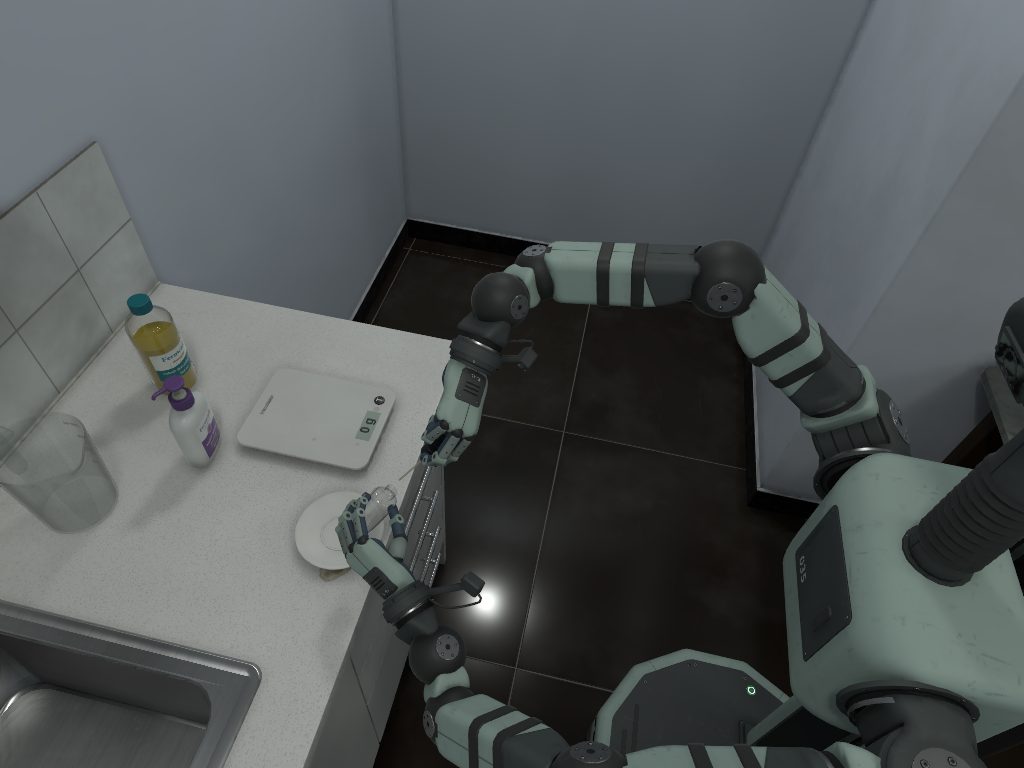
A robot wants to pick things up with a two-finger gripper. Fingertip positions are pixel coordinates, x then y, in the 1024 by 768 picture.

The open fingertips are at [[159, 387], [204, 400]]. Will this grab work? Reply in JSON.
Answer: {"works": true}

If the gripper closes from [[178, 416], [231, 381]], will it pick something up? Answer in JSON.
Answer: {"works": false, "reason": "misses"}

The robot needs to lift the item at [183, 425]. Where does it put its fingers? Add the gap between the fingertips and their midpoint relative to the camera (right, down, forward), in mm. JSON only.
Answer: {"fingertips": [[166, 418], [197, 378]], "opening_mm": 79, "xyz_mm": [-475, 20, 966]}

